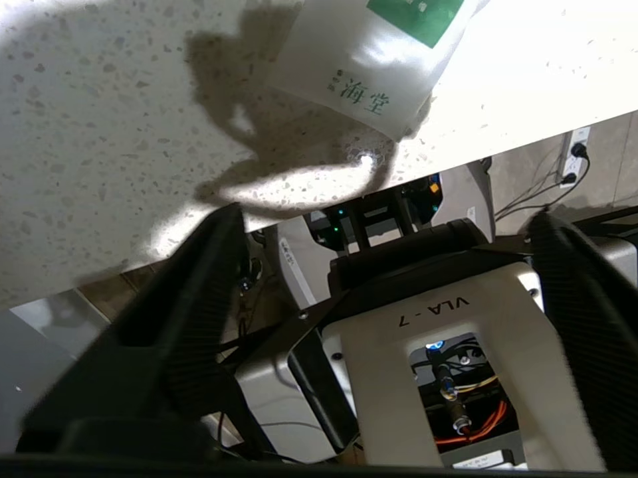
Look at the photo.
Now determine: the spot at pixel (446, 134) or the spot at pixel (364, 394), which is farther from the camera?
Answer:
The spot at pixel (364, 394), by depth.
Now determine: the spot at pixel (346, 305) or the spot at pixel (139, 132), which is farther from the camera?
Answer:
The spot at pixel (346, 305), by depth.
Now determine: the spot at pixel (38, 64) or the spot at pixel (77, 336), which is farther from the camera?
Answer:
The spot at pixel (77, 336), by depth.
